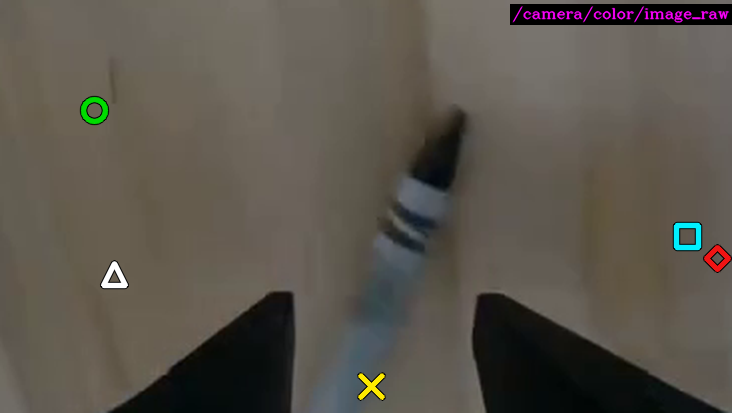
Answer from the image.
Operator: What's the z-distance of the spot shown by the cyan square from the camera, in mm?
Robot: Around 112mm.
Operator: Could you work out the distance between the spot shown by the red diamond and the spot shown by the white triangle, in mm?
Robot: Around 107mm.
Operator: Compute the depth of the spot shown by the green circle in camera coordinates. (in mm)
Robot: Around 110mm.
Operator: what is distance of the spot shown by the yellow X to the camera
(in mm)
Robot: Around 122mm.
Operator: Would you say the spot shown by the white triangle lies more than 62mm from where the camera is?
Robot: Yep.
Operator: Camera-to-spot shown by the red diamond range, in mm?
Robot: Around 113mm.
